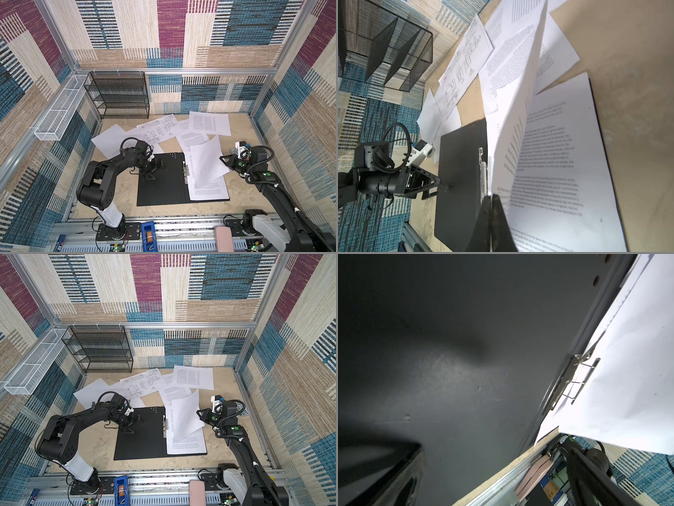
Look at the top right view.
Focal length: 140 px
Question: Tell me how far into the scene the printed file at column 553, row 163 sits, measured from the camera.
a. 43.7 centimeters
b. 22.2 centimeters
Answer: b

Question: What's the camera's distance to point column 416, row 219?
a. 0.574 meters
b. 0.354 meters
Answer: a

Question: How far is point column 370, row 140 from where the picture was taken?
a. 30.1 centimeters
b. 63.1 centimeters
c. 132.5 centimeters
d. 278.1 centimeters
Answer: b

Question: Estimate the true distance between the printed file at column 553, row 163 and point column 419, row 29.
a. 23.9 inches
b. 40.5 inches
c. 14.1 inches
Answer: a

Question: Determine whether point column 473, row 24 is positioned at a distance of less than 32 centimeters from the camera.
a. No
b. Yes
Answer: a

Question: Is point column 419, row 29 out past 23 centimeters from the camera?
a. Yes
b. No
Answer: a

